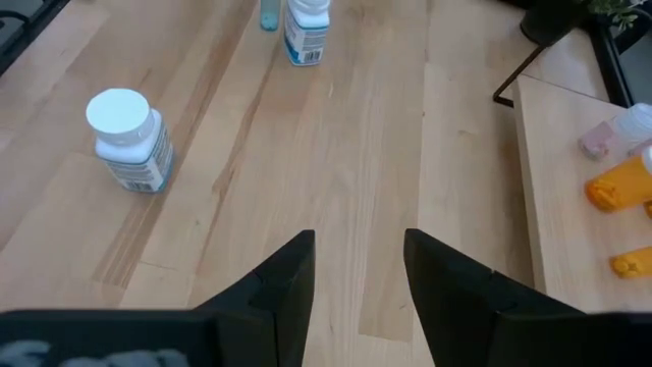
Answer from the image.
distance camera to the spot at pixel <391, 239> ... 31.7cm
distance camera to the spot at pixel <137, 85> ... 33.2cm
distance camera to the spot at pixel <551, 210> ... 31.8cm
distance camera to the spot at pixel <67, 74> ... 32.0cm
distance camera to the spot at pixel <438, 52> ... 45.8cm
